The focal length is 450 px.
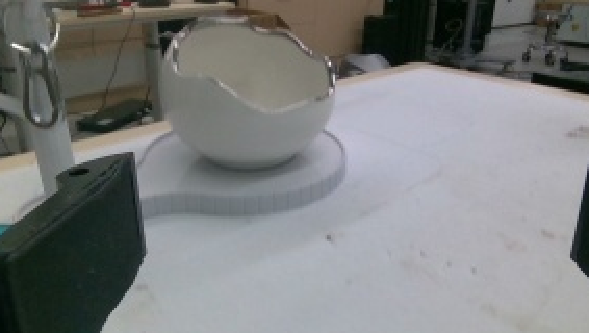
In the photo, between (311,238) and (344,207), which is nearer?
(311,238)

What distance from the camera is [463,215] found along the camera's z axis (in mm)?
319

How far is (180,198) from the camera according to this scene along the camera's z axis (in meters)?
0.318

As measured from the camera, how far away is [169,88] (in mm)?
320

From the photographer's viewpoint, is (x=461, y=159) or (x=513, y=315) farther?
(x=461, y=159)

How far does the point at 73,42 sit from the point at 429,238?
6.020 ft

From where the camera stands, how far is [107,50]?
1862 millimetres

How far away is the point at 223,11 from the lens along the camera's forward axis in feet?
5.382

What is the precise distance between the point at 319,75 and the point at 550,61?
4.032m

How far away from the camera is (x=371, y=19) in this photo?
327.1 cm

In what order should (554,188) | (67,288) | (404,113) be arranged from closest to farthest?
(67,288), (554,188), (404,113)

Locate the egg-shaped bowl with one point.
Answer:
(246,94)

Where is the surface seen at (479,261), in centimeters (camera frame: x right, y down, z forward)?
(11.2, 5.7, 27.1)

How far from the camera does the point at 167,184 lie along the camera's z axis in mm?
329

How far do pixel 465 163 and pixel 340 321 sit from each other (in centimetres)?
23.1

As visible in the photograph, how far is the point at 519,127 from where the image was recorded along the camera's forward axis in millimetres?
485

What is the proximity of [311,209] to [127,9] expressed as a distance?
52.72 inches

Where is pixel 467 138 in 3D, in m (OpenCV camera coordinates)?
(0.178, -0.029, 0.457)
